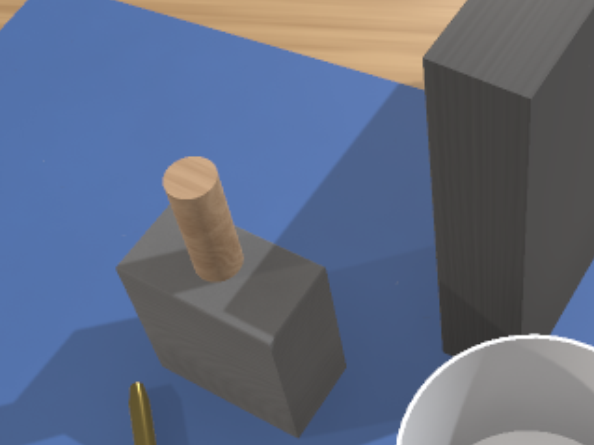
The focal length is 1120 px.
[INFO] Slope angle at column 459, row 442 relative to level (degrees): 86°
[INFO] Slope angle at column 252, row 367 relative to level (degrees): 90°
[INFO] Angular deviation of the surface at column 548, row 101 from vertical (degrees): 0°
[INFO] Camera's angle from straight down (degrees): 37°
